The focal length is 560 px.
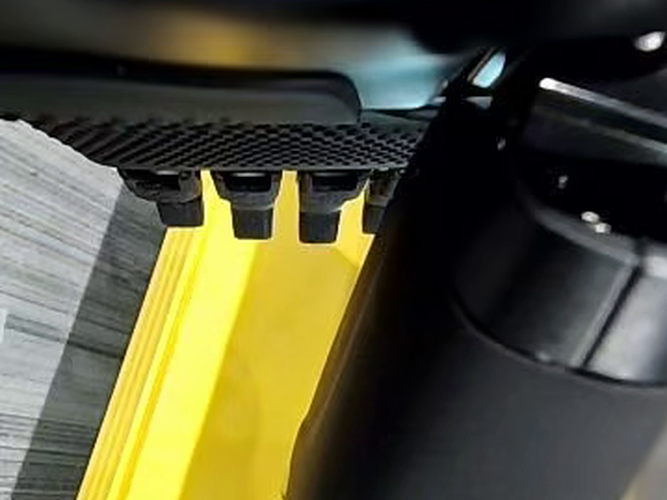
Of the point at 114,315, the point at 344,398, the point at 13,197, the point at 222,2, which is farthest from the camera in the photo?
the point at 114,315

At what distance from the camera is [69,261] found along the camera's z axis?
0.682m

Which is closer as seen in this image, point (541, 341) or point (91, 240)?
point (541, 341)

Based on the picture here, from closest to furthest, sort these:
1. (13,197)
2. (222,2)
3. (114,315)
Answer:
(222,2)
(13,197)
(114,315)

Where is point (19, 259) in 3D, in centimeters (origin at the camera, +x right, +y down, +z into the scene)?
(-36.1, 1.1, 62.9)

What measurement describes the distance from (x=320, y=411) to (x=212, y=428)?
0.597 m

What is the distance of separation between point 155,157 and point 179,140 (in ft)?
0.034

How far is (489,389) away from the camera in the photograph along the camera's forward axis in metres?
0.068

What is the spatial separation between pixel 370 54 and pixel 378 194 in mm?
108

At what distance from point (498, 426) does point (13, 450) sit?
0.742 metres

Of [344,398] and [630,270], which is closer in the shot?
[630,270]

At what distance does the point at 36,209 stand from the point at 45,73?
25.91 inches

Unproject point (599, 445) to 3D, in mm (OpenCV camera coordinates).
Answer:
(32, 24, 70)

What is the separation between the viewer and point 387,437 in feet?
0.251

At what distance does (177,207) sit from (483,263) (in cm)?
11.5

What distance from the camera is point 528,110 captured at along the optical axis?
0.205 ft

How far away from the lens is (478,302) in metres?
0.065

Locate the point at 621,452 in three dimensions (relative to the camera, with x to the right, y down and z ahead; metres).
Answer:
(0.035, 0.025, 0.071)

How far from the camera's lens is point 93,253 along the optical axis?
2.321ft

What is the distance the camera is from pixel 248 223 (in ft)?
0.681

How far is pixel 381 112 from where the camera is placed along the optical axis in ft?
0.250

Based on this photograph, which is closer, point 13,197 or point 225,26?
point 225,26

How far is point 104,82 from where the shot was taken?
0.204ft
